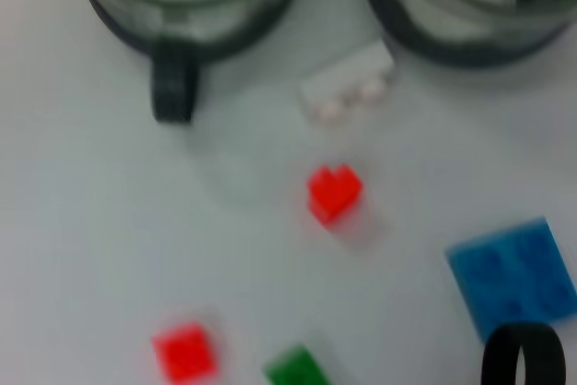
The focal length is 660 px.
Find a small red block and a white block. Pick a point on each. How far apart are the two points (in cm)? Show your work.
Small red block: at (184, 353), depth ≈ 21.9 cm
White block: at (348, 85), depth ≈ 23.5 cm
Gap across the image ≈ 10.8 cm
Depth gap = 23.5 - 21.9 = 1.6 cm
Straight-line distance = sqrt(gap across the image^2 + depth gap^2) = sqrt(10.8^2 + 1.6^2) = 10.9 cm
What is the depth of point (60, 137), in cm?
23.6
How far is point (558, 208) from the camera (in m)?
0.229
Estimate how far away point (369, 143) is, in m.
0.234
